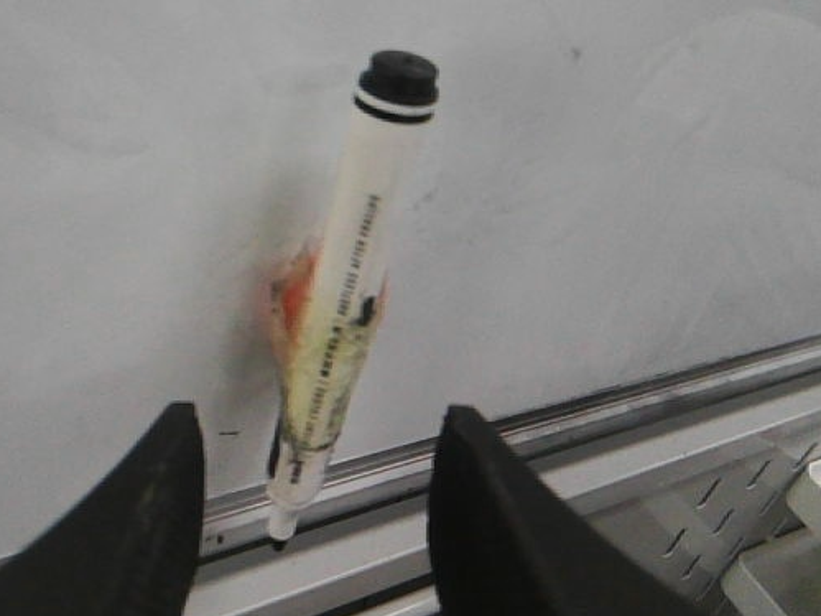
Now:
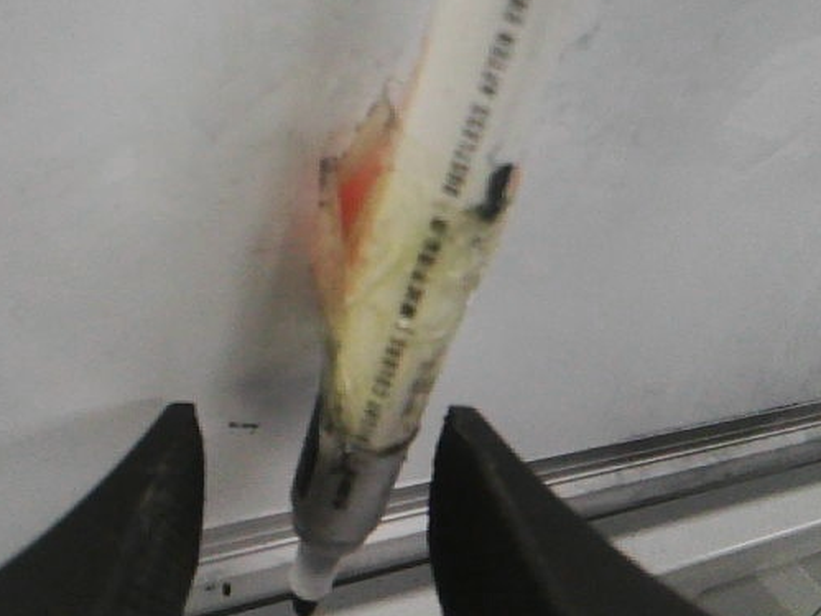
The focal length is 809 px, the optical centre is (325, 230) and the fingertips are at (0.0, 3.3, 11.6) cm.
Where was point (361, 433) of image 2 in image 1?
[304, 440]
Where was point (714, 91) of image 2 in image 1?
[518, 210]
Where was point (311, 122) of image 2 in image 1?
[266, 261]
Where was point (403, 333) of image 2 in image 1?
[323, 385]
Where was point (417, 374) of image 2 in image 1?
[333, 405]
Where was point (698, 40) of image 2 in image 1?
[502, 186]
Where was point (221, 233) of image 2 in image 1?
[215, 325]
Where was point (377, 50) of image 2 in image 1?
[303, 219]
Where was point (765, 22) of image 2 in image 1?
[544, 170]
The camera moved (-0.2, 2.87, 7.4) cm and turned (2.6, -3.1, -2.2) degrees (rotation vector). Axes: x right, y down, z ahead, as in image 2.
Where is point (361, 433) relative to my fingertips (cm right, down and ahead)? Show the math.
Same point in image 1: (304, 440)
Lens distortion: small
Without the rotation = (304, 440) rotated by (-2.6, 3.1, 2.2) degrees = (339, 479)
Parallax in y = 479 − 433 = 46 px
Pixels from centre = 479 − 230 = 249 px
Depth = (focal length × move down − pixels from centre × move ahead) / parallax = (809 × 2.87 − 249 × 7.4) / 46 = (2321.83 − 1842.6) / 46 = 479.23 / 46 = 10.4 cm
Right of the camera = (x − centre x) × depth / focal length = (361 − 325) × 10.4 / 809 = 0.5 cm
Down from the camera = (y − centre y) × depth / focal length = (433 − 230) × 10.4 / 809 = 2.6 cm
From the fingertips = (right, down, depth) − fingertips = (0.5, 2.6, 10.4) − (0.0, 3.3, 11.6) = (0.5, -0.7, -1.2) cm
Between the fingers? maybe
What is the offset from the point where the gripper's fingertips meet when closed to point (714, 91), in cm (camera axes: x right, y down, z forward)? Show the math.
Same point in image 1: (518, 210)
Lens distortion: small
Without the rotation = (518, 210) rotated by (-2.6, 3.1, 2.2) degrees = (565, 255)
Parallax in y = 255 − 91 = 164 px
Pixels from centre = 255 − 230 = 25 px
Depth = (focal length × move down − pixels from centre × move ahead) / parallax = (809 × 2.87 − 25 × 7.4) / 164 = (2321.83 − 185) / 164 = 2136.83 / 164 = 13.0 cm
Right of the camera = (x − centre x) × depth / focal length = (714 − 325) × 13.0 / 809 = 6.3 cm
Down from the camera = (y − centre y) × depth / focal length = (91 − 230) × 13.0 / 809 = -2.2 cm
From the fingertips = (right, down, depth) − fingertips = (6.3, -2.2, 13.0) − (0.0, 3.3, 11.6) = (6.3, -5.5, 1.4) cm
Between the fingers? no
